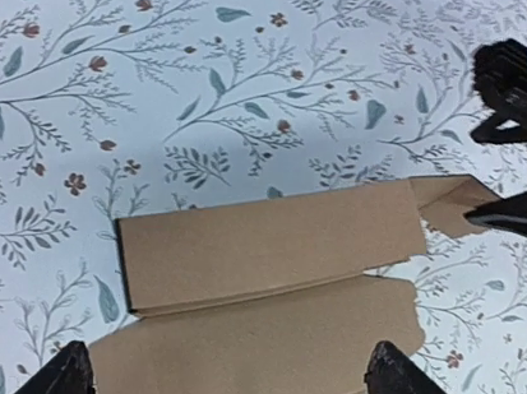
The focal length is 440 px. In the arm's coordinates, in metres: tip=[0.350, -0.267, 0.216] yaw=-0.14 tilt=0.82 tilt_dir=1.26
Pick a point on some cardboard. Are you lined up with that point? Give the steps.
Cardboard: pixel (194, 259)
Where the gripper would land if lowered vertically: (176, 326)
Gap right in the image ≈ 0.003 m
Gap up in the image ≈ 0.040 m
Image right, in the arm's axes = (cos(yaw), sin(yaw)) = (cos(-0.14), sin(-0.14)) = (0.990, -0.140)
Image up, in the arm's axes = (-sin(yaw), cos(yaw)) = (0.140, 0.990)
Move = gap right * image right + gap up * image up = 0.003 * (0.990, -0.140) + 0.040 * (0.140, 0.990) = (0.009, 0.039) m
New position = tip + move = (0.350, -0.267) + (0.009, 0.039) = (0.359, -0.228) m
Length of the move = sqrt(0.009^2 + 0.039^2) = 0.040 m
Lined up (within 0.02 m)? 0.040 >= 0.02, so no
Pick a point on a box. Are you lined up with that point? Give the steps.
Box: pixel (241, 362)
Where the gripper would land if lowered vertically: (176, 326)
Gap right in the image ≈ 0.047 m
Gap up in the image ≈ -0.028 m
Image right, in the arm's axes = (cos(yaw), sin(yaw)) = (cos(-0.14), sin(-0.14)) = (0.990, -0.140)
Image up, in the arm's axes = (-sin(yaw), cos(yaw)) = (0.140, 0.990)
Move = gap right * image right + gap up * image up = 0.047 * (0.990, -0.140) + (-0.028) * (0.140, 0.990) = (0.043, -0.034) m
New position = tip + move = (0.350, -0.267) + (0.043, -0.034) = (0.393, -0.301) m
Length of the move = sqrt(0.043^2 + (-0.034)^2) = 0.055 m
Lined up (within 0.02 m)? 0.055 >= 0.02, so no
